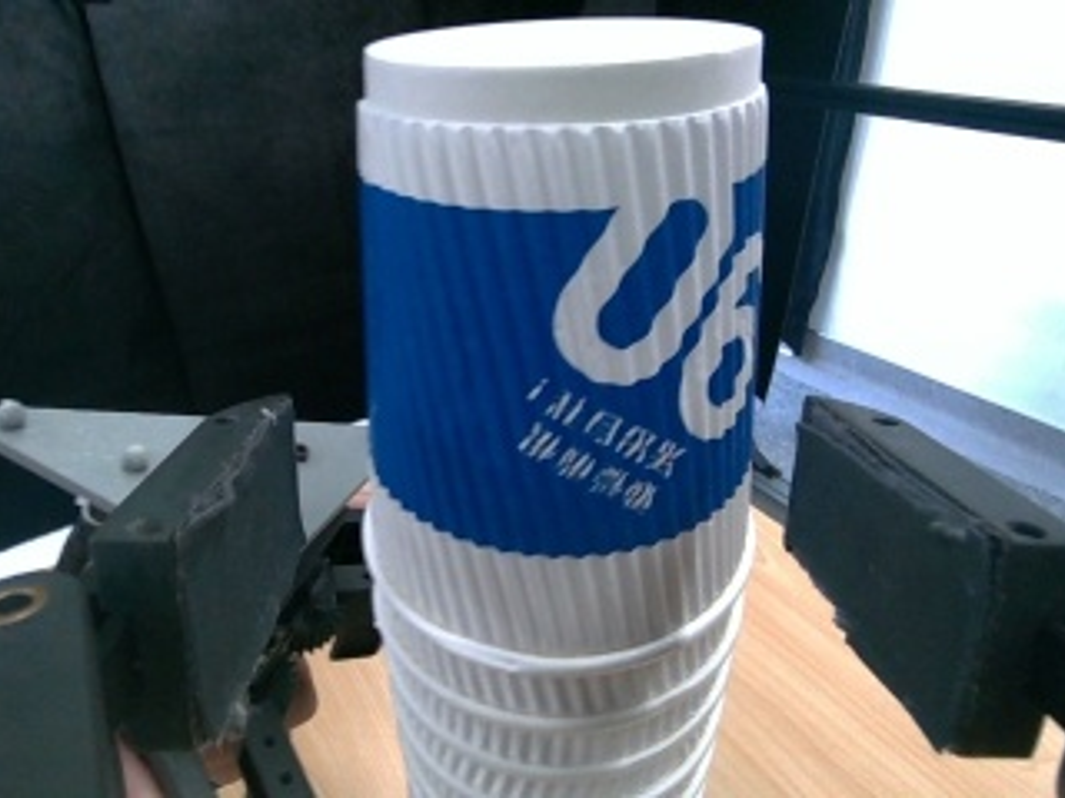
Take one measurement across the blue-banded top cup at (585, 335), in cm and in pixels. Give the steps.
Real span: about 5.8 cm
Endpoints: (367, 335), (750, 335)
Apparent span = 750 - 367 = 383 px
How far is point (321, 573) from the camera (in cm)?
21.9
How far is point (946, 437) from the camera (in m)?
1.64
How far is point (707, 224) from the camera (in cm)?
9.4
